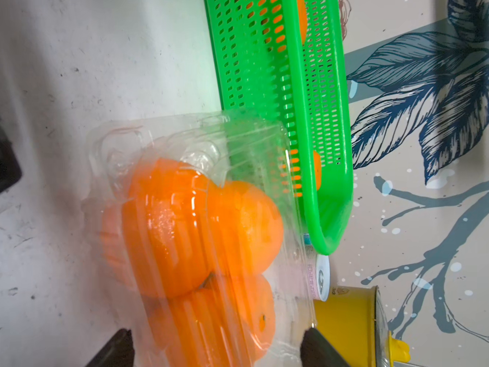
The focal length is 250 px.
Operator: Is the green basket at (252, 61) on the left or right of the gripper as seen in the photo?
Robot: right
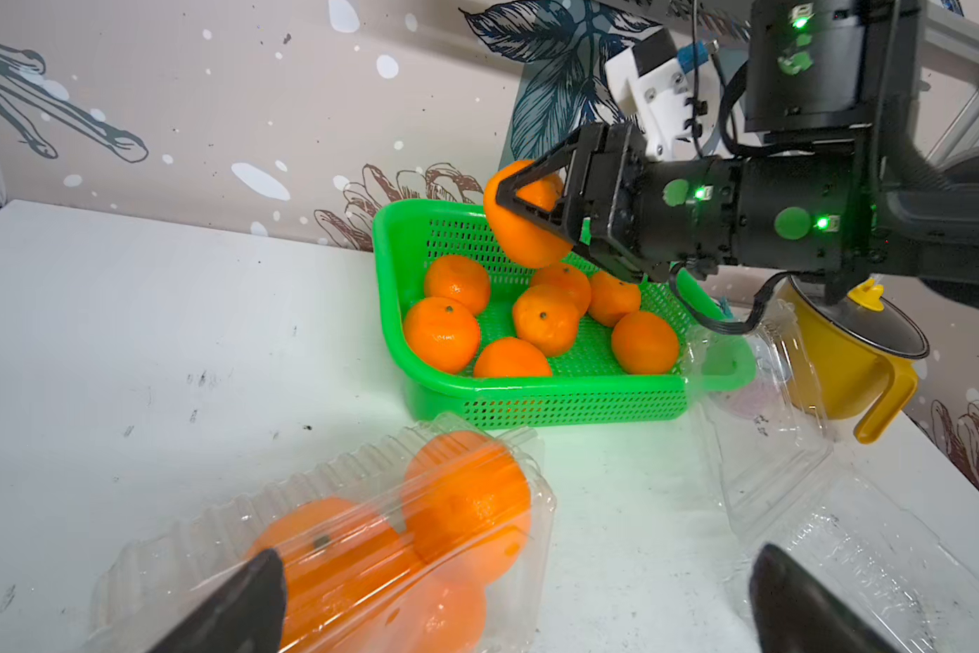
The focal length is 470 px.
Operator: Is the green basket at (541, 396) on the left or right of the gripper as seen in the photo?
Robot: right
